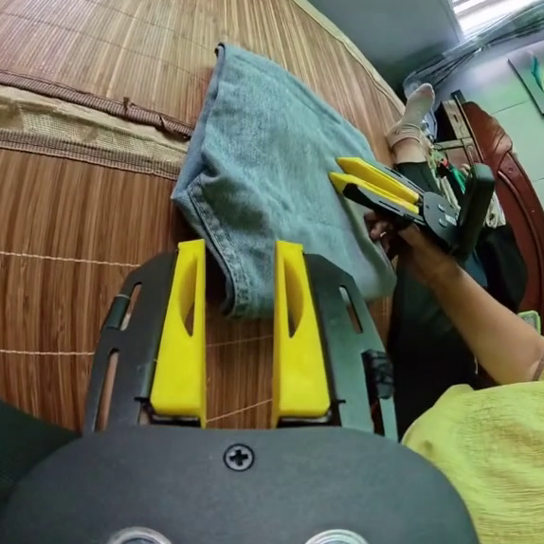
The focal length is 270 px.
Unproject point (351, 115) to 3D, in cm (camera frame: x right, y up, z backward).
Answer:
(19.6, 36.1, -55.2)

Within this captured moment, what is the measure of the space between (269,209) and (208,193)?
0.055 metres

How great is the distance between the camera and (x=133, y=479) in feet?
0.133

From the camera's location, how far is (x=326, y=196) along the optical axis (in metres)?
0.313

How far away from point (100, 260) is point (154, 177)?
7.8cm

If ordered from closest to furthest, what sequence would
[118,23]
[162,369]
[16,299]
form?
[162,369], [16,299], [118,23]

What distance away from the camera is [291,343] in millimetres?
81

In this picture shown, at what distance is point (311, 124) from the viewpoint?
12.63 inches

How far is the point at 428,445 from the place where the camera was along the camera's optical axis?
284 millimetres

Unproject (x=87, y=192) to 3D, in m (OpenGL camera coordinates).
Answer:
(-0.128, 0.054, -0.153)

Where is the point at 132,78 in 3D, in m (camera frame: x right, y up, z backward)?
(-0.125, 0.178, -0.183)

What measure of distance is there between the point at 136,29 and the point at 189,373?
1.091ft

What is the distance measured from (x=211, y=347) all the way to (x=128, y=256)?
0.328 feet

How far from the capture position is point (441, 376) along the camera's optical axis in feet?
1.410

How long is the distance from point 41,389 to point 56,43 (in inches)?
11.19

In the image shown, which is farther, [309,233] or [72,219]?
[309,233]

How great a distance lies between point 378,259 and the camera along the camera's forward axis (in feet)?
1.220

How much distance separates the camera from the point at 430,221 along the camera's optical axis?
0.319 m

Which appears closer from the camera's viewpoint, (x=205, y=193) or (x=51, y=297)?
(x=51, y=297)

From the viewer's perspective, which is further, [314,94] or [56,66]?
[314,94]

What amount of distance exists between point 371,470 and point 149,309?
78mm

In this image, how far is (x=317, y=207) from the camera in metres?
0.294

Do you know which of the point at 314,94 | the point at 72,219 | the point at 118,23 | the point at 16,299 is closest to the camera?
the point at 16,299
